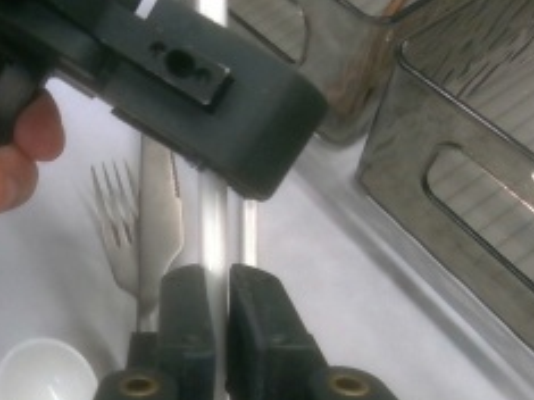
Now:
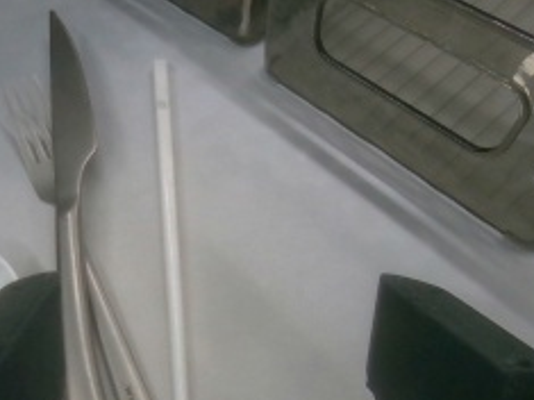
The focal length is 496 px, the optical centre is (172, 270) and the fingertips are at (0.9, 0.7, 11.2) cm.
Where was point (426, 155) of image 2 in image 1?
[513, 302]
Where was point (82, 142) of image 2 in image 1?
[170, 241]
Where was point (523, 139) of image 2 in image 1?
out of view
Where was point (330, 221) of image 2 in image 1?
[409, 356]
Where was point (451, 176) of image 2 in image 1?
out of view
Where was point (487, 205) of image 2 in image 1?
out of view
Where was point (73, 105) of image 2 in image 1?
[163, 200]
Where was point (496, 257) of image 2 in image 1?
out of view
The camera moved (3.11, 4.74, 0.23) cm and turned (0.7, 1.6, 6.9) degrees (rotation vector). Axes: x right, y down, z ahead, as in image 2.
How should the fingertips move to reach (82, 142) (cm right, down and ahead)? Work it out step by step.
Match in image 1: (170, 241)
Lens distortion: small
Corrected for the turn = (170, 241) rotated by (-0.7, -1.6, -6.9) degrees = (153, 248)
Parallax in y = 248 − 142 = 106 px
Pixels from centre = 248 − 270 = -22 px
Depth = (focal length × move down − pixels from centre × move ahead) ÷ parallax = (496 × 4.74 − (-22) × 0.23) ÷ 106 = (2351.04 − (-5.06)) ÷ 106 = 2356.1 ÷ 106 = 22.2 cm
Right of the camera = (x − centre x) × depth ÷ focal length = (82 − 172) × 22.2 ÷ 496 = -4.0 cm
Down from the camera = (y − centre y) × depth ÷ focal length = (142 − 270) × 22.2 ÷ 496 = -5.7 cm
From the fingertips = (right, down, depth) − fingertips = (-4.0, -5.7, 22.2) − (0.9, 0.7, 11.2) = (-4.9, -6.4, 11.0) cm
Is that point where the fingertips would close? no
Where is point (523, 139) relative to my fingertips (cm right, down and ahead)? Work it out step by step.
Match in image 1: out of view, so can't triangulate
Estimated depth ≈ 15.8 cm
Right of the camera = (x − centre x) × depth ÷ focal length = (523 − 172) × 15.8 ÷ 496 = 11.2 cm
Down from the camera = (y − centre y) × depth ÷ focal length = (139 − 270) × 15.8 ÷ 496 = -4.2 cm
From the fingertips = (right, down, depth) − fingertips = (11.2, -4.2, 15.8) − (0.9, 0.7, 11.2) = (10.3, -4.9, 4.6) cm
Is that point where the fingertips would close? no
